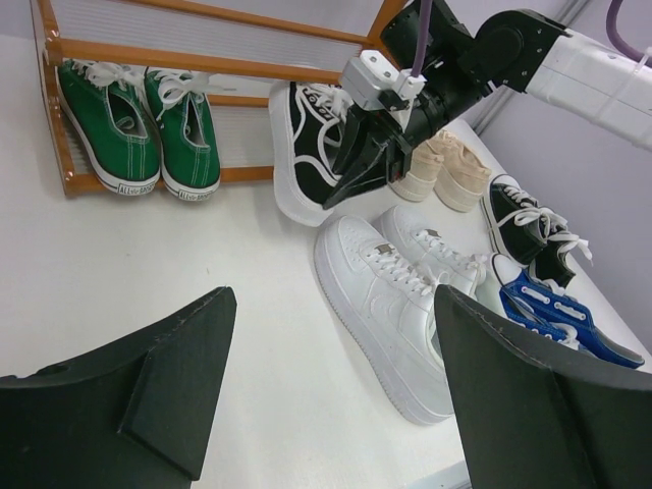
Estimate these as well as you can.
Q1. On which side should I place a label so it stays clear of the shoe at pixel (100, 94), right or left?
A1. right

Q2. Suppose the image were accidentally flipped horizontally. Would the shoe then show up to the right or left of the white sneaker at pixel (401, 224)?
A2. right

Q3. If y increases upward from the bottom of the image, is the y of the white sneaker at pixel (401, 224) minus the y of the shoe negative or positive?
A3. negative

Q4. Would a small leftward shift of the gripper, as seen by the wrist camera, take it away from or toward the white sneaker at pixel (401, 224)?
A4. away from

